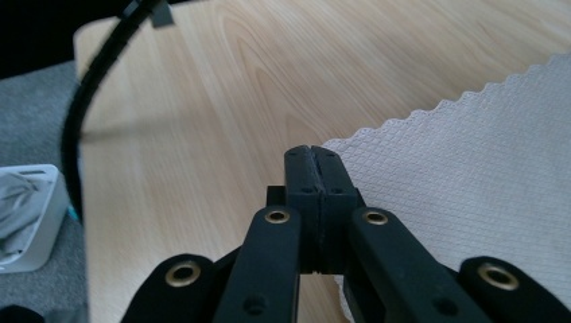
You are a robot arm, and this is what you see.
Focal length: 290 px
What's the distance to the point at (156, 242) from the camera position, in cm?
Roughly 15.6 centimeters.
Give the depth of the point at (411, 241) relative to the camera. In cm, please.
About 6.3 centimeters from the camera.
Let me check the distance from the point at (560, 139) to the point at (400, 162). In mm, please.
About 115 millimeters, straight-line.
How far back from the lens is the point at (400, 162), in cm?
The depth is 18.2 centimeters.
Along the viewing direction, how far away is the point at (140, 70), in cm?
Depth: 24.0 centimeters.
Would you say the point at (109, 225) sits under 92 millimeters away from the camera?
no
